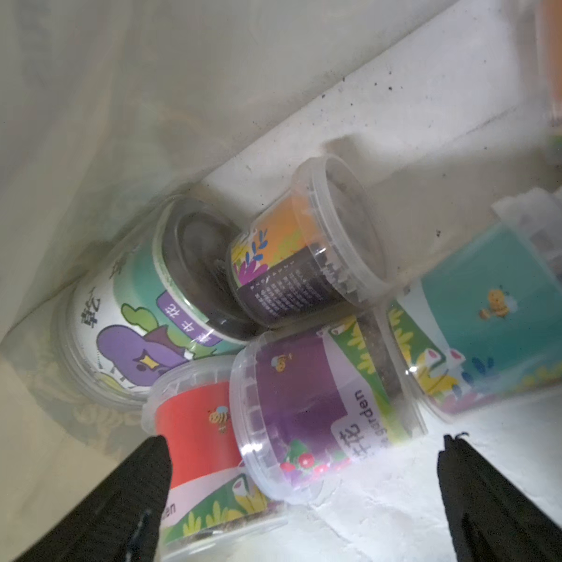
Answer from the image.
**Would the red-label jar at (x=197, y=428) be too far away for the gripper fingertips to reach if they can move at most 110 mm in a straight line?**
no

**Compared with the red-label jar at (x=197, y=428), is the purple-label seed jar at (x=309, y=403) on the right or the left in the picture?**
right

